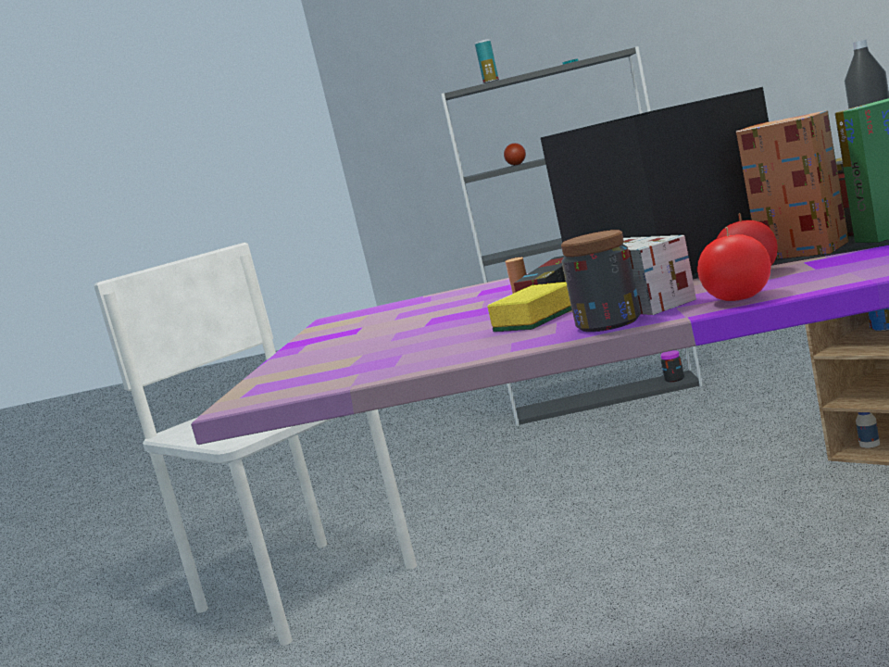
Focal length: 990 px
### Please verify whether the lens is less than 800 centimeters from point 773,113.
yes

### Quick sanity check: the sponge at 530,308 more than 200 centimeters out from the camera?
no

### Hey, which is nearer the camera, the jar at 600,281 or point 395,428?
the jar at 600,281

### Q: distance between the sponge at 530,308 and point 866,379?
170 centimeters

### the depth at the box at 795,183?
126 centimeters

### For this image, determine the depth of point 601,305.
111 centimeters

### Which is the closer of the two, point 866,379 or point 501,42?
point 866,379

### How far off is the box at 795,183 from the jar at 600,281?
33 centimeters

